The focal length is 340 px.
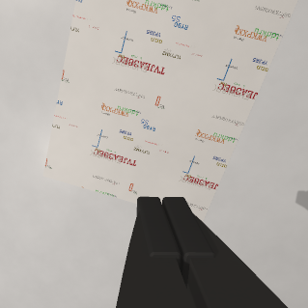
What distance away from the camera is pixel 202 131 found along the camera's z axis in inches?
15.48

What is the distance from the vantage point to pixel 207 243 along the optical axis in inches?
3.41

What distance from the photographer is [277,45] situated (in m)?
0.361

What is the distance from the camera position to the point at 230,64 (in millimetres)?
367

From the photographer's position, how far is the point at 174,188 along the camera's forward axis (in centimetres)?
41.9

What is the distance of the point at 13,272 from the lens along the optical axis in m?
0.474

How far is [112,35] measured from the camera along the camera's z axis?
1.172ft

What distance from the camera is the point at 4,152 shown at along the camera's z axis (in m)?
0.407
